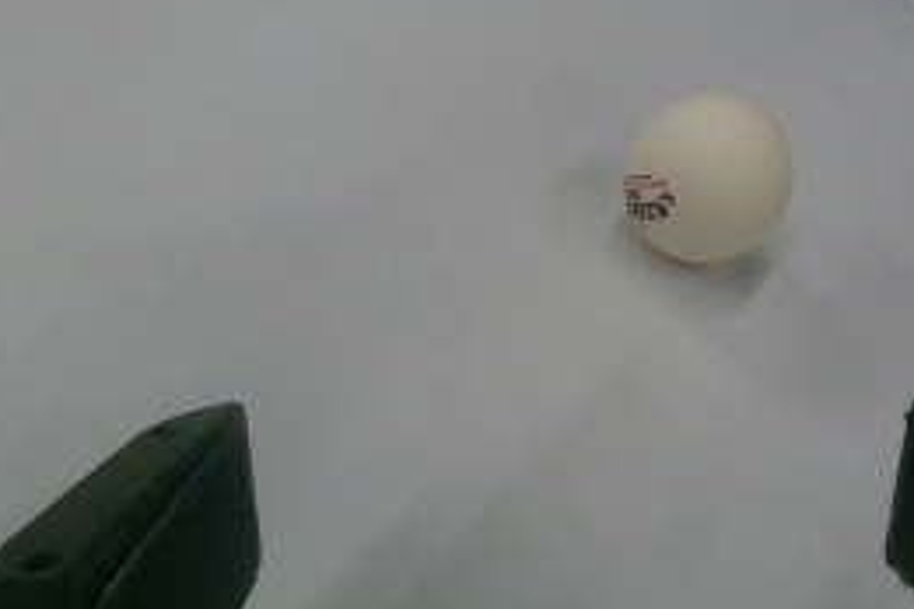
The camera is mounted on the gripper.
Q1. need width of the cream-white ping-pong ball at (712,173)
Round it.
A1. 4cm

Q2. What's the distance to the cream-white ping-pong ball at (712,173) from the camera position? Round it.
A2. 17cm

